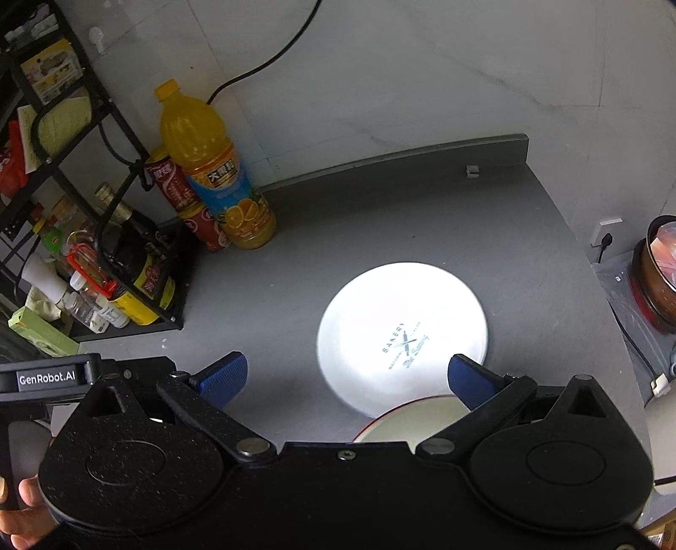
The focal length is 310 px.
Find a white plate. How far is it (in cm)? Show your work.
Pixel: (391, 333)
Edge pixels: (317, 361), (481, 308)
Span in the image = √((481 - 317)² + (361 - 308)²) = 172 px
Physical span ≈ 17.4 cm
Depth = focal length × physical span / span in the image = 310 × 17.4 / 172 = 31.4 cm
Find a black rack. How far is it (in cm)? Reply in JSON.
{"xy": [181, 251], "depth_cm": 47.9}
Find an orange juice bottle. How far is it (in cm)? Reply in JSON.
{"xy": [198, 144], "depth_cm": 32.4}
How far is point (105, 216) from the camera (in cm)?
30.3
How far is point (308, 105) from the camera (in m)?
0.381
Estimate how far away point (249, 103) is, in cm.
36.8
